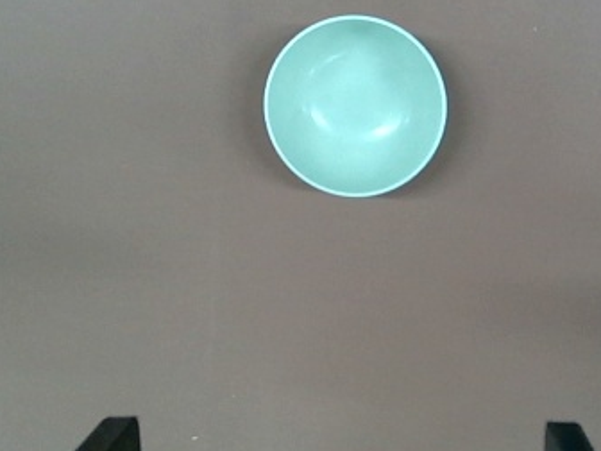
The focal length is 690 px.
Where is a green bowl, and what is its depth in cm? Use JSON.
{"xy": [356, 92], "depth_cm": 55.3}
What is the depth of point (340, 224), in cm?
59.1
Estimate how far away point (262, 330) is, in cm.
61.4
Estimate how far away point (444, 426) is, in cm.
63.4
